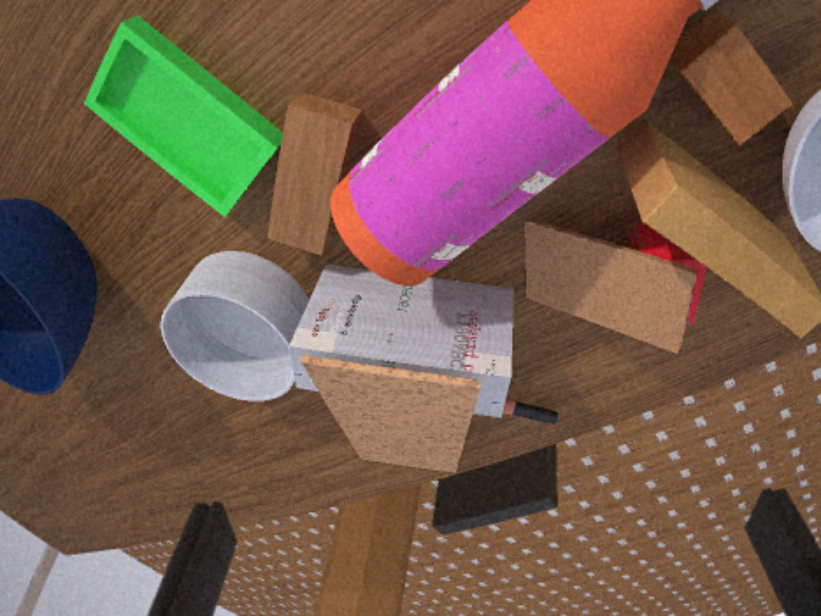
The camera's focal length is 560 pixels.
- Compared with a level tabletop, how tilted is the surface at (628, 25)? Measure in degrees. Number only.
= 30
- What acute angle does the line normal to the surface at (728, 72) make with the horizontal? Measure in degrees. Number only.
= 90
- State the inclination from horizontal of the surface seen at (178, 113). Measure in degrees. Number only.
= 0
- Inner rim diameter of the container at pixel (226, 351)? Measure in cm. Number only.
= 9.4
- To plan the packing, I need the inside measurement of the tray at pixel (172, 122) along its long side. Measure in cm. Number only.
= 10.1
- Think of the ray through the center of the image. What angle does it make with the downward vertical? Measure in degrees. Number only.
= 42
